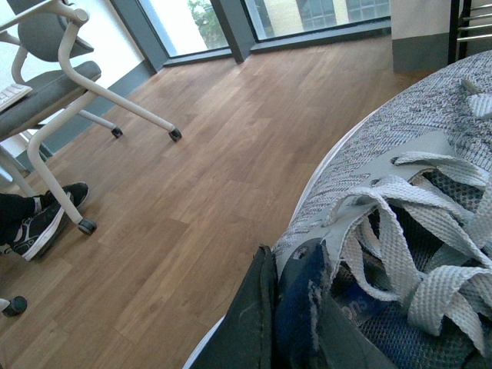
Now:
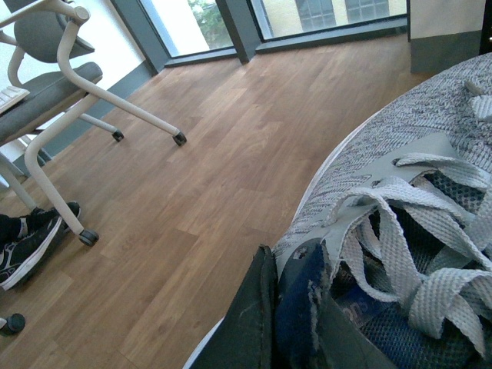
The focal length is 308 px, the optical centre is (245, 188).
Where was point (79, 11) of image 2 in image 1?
[79, 13]
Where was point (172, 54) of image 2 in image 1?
[171, 54]
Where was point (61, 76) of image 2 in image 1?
[62, 74]
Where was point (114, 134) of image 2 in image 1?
[113, 130]
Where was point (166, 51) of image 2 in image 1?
[165, 52]
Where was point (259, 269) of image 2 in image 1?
on the gripper
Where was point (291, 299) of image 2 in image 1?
on the gripper
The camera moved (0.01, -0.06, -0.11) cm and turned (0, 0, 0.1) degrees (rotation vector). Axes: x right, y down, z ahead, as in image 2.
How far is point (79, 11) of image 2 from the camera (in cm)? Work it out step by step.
Same point in image 1: (79, 13)
Lens distortion: small
With the camera's turn undone = (79, 13) rotated by (0, 0, -0.1) degrees = (79, 13)
Parallax in y = 13 − 11 = 2 px, too small to triangulate
Depth ≈ 84.7 cm
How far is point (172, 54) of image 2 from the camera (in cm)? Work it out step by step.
Same point in image 1: (171, 54)
Lens distortion: small
With the camera's turn undone = (171, 54) rotated by (0, 0, -0.1) degrees = (171, 54)
Parallax in x = 171 − 172 = -1 px, too small to triangulate
Depth ≈ 211.6 cm
